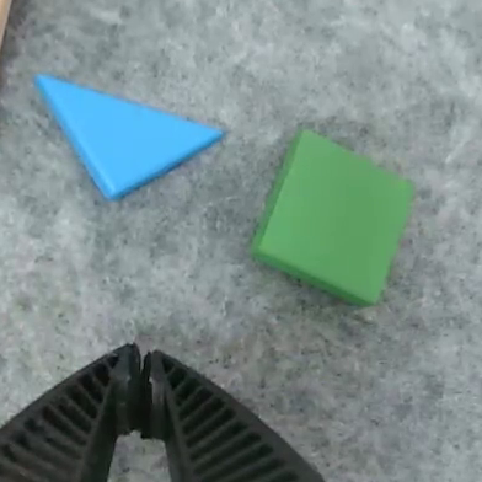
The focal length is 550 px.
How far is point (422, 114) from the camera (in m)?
0.16
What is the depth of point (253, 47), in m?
0.15
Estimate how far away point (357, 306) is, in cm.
15.2
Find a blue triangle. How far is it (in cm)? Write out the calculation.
Location: (123, 140)
Edge pixels: (102, 193), (131, 101)
Span in pixels = sqrt((131 - 102)^2 + (193 - 101)^2) = 96 px
True span: about 2.4 cm
Depth = focal length * true span / span in pixels = 550 * 2.4 / 96 = 13.8 cm
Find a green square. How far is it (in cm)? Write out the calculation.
Location: (335, 215)
Edge pixels: (307, 282), (363, 156)
Span in pixels = sqrt((363 - 307)^2 + (282 - 156)^2) = 138 px
True span: about 3.7 cm
Depth = focal length * true span / span in pixels = 550 * 3.7 / 138 = 14.7 cm
